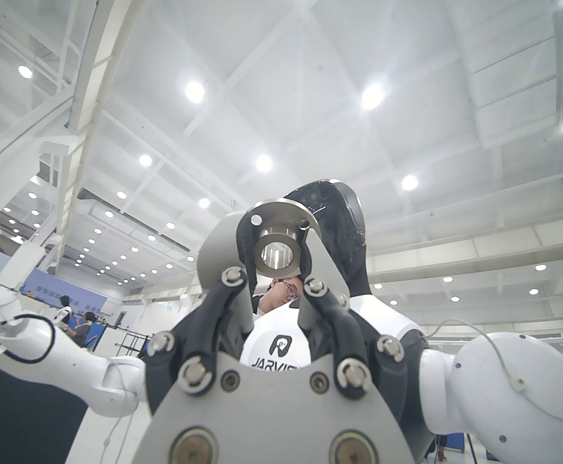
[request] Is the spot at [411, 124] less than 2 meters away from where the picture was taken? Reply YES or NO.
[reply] NO
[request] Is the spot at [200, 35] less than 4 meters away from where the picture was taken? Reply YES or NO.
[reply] YES
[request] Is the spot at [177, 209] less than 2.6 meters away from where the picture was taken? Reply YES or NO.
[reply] NO
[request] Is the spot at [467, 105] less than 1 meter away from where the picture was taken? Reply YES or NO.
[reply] NO
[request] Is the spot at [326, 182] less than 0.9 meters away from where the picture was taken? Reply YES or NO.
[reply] YES
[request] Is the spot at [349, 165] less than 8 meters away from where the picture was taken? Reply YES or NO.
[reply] YES
